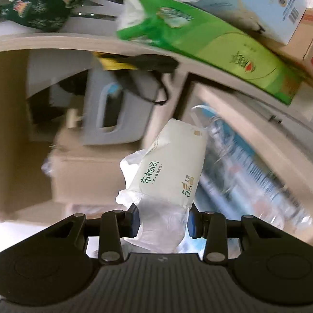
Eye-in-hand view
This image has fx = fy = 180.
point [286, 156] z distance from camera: 12 cm
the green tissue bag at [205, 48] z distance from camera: 29 cm
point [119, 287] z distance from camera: 4 cm
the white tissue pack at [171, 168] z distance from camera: 13 cm
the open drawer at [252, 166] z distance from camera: 20 cm
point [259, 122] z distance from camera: 17 cm
